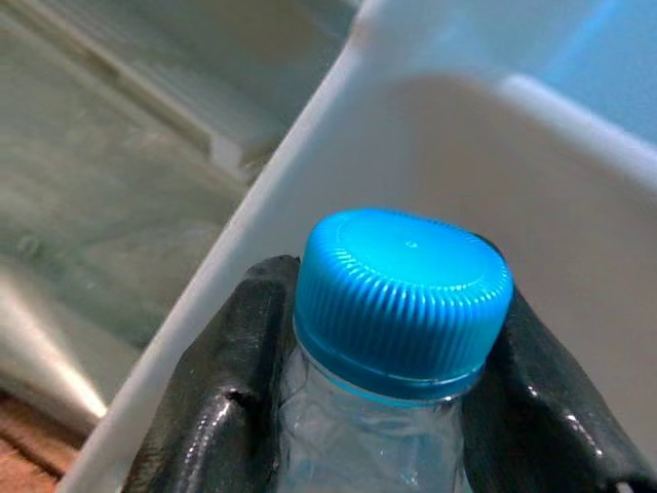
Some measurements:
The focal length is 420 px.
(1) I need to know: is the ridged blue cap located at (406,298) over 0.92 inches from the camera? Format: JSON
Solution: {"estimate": true}
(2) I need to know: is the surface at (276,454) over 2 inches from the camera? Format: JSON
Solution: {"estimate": true}
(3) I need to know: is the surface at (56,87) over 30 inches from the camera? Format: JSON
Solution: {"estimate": false}
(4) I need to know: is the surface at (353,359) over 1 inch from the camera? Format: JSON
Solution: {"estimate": true}
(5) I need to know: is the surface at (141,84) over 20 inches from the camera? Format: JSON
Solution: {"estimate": false}
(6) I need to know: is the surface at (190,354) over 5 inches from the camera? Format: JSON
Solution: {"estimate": false}
